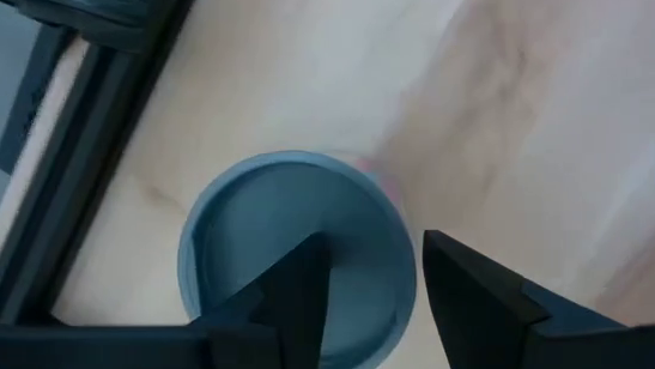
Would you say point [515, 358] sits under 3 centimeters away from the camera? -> No
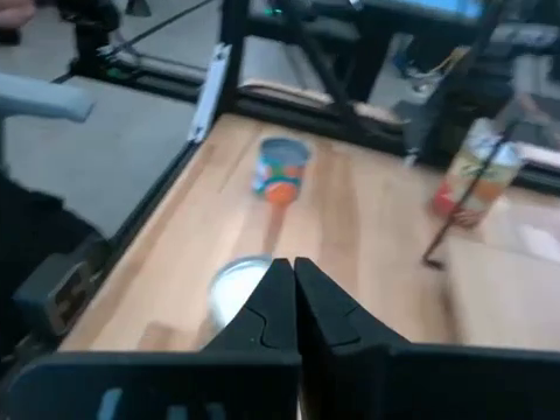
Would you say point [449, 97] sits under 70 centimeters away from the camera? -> Yes
